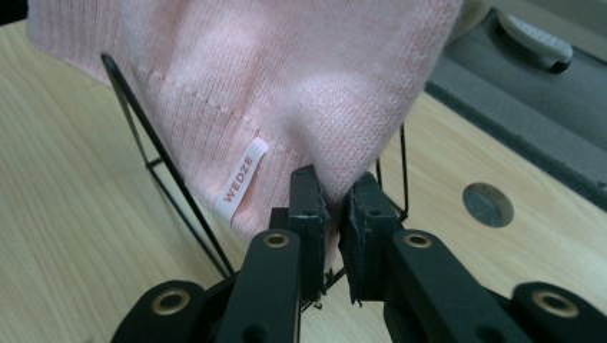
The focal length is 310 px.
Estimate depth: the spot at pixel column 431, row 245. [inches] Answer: 2.6in
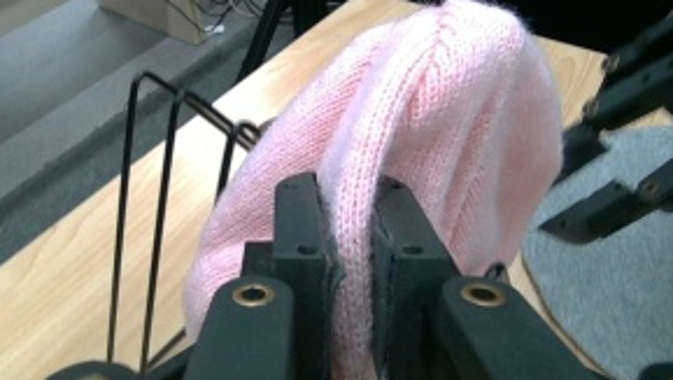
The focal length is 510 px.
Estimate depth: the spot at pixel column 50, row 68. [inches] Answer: 61.4in
